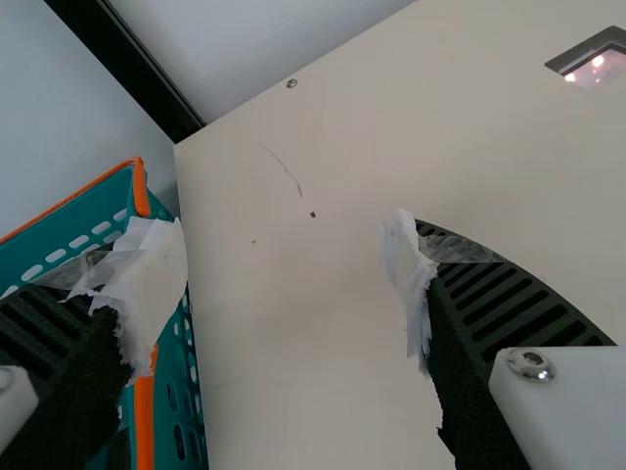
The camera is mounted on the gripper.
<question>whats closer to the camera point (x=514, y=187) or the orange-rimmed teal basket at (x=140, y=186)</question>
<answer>Point (x=514, y=187) is closest.</answer>
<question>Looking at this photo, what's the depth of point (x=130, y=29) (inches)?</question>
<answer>Roughly 16.3 in from the viewpoint.</answer>
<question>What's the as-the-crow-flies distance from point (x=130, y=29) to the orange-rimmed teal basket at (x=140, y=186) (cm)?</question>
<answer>Looks like 19.5 cm.</answer>
